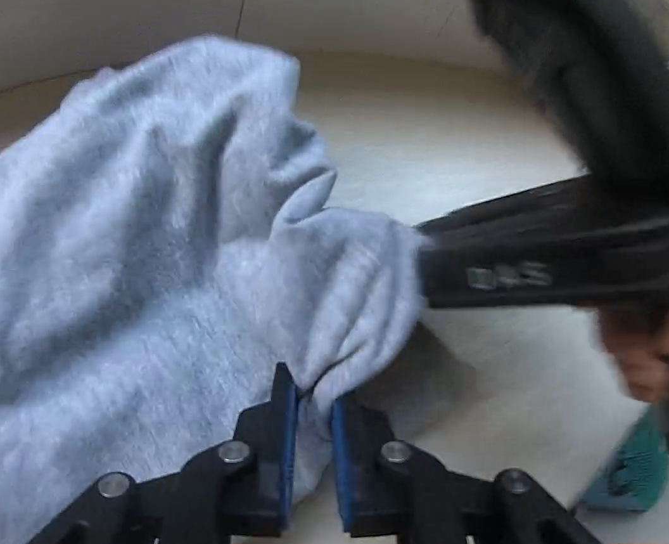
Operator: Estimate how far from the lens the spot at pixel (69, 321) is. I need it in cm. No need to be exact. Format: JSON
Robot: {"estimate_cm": 11}
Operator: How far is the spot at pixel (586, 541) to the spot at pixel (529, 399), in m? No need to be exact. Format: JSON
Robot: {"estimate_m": 0.23}
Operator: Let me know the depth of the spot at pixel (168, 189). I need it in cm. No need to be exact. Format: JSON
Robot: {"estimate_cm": 14}
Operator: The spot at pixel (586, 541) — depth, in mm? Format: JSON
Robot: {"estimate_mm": 47}
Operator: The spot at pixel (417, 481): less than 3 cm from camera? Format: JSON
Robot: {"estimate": false}
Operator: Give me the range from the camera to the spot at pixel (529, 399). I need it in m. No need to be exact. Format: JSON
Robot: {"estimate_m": 0.25}
